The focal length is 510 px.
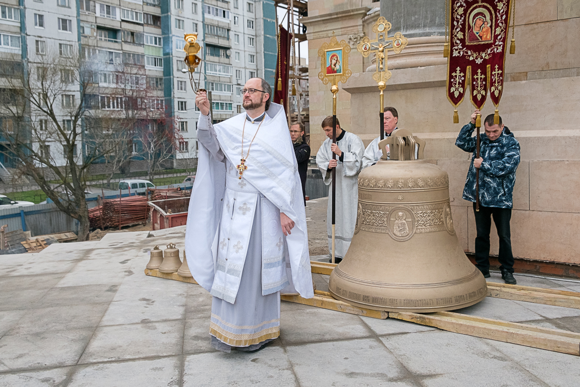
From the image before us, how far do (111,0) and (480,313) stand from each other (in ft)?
116

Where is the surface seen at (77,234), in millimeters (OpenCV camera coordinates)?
(-9405, 1804, 22703)

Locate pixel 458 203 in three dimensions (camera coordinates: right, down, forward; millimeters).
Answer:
(1803, 106, 5484)

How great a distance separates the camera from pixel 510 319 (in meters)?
3.85

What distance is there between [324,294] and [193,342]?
1283 mm

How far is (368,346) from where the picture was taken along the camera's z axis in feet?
11.3

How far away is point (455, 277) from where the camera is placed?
3949mm

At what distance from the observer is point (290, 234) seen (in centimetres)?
363

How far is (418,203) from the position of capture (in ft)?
13.2

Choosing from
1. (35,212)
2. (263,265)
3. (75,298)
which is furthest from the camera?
(35,212)

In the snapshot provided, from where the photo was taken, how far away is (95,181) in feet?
99.7

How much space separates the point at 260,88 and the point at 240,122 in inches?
11.4

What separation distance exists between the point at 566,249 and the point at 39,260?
6.19 metres

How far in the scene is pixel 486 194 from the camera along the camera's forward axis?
4809mm

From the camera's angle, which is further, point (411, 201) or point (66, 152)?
point (66, 152)

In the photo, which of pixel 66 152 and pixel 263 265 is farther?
pixel 66 152

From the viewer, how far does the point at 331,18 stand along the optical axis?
19.3 m

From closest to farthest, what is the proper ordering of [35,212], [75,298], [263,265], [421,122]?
[263,265]
[75,298]
[421,122]
[35,212]

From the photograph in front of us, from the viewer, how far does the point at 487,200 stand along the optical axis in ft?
15.8

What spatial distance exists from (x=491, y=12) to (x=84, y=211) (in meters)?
20.6

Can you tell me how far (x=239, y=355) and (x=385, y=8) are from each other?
15.8 feet

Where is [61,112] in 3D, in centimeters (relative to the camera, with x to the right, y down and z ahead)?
(-1177, -414, 2644)

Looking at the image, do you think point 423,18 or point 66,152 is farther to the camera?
point 66,152
